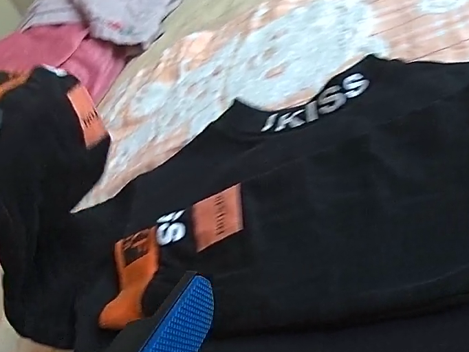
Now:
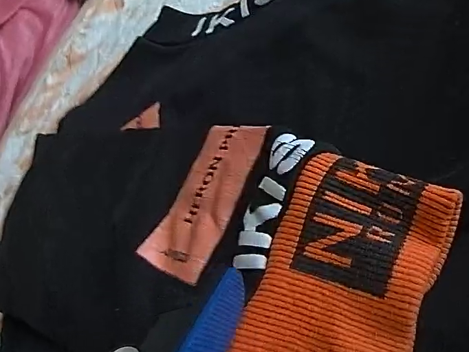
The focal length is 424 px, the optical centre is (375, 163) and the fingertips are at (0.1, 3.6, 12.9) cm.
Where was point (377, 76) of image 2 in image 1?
[424, 190]
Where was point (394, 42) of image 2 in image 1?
[438, 163]
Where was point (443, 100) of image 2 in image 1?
out of view
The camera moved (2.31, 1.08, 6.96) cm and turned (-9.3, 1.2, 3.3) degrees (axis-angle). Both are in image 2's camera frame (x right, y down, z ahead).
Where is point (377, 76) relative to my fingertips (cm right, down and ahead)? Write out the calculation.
In image 1: (424, 190)
Lens distortion: small
Corrected for the turn = (424, 190) rotated by (9.3, -1.2, -3.3) degrees = (415, 118)
Disparity in y = 118 - 76 = 42 px
Pixels from centre = 118 - 163 = -45 px
Depth = (focal length × move down - pixels from centre × move ahead) / disparity = (424 × 1.08 - (-45) × 6.96) / 42 = (457.92 - (-313.2)) / 42 = 771.12 / 42 = 18.4 cm
Right of the camera = (x - centre x) × depth / focal length = (377 - 375) × 18.4 / 424 = 0.1 cm
Down from the camera = (y - centre y) × depth / focal length = (76 - 163) × 18.4 / 424 = -3.8 cm
Offset = (right, down, depth) - fingertips = (0.1, -3.8, 18.4) - (0.1, 3.6, 12.9) = (0.0, -7.4, 5.5) cm
Between the fingers? no
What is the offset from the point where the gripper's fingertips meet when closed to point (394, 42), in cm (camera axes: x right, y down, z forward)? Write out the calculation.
In image 1: (438, 163)
Lens distortion: too large to triangulate
Estimated depth ≈ 18.5 cm
Right of the camera ≈ 0.8 cm
Down from the camera ≈ -5.5 cm
Offset = (right, down, depth) - fingertips = (0.8, -5.5, 18.5) - (0.1, 3.6, 12.9) = (0.7, -9.1, 5.6) cm
Between the fingers? no
